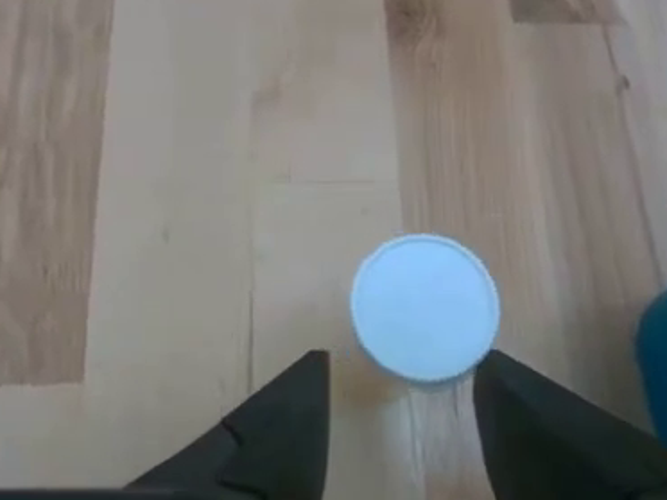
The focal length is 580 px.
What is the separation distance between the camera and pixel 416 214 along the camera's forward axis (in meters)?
0.17

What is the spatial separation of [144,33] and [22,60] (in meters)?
0.04

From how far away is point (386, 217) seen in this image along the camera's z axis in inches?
6.80

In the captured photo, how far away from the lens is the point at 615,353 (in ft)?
0.54

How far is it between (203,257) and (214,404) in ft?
0.13

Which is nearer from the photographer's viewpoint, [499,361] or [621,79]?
[499,361]

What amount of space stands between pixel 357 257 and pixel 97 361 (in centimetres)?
7.6

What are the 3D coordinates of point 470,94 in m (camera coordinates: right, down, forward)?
(0.045, -0.050, 0.190)

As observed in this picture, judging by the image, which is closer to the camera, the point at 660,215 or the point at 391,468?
the point at 391,468

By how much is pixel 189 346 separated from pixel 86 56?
0.10 metres

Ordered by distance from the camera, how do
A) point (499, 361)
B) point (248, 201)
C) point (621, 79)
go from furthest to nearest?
1. point (621, 79)
2. point (248, 201)
3. point (499, 361)

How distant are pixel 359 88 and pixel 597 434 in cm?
14.1

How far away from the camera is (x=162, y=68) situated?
0.18 metres

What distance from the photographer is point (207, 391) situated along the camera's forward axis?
15.3 cm

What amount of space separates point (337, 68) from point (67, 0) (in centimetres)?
9.0

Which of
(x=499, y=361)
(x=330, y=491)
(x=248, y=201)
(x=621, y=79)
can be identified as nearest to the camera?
(x=499, y=361)

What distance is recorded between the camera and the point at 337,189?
175 mm

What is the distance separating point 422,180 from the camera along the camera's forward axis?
17.8 centimetres

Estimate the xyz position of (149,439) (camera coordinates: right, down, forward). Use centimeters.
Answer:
(-4.7, 4.8, 14.8)

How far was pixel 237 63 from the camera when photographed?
0.19 metres

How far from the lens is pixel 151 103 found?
18.1 cm

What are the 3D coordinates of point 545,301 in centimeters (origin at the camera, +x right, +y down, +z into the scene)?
(6.2, 1.5, 16.7)
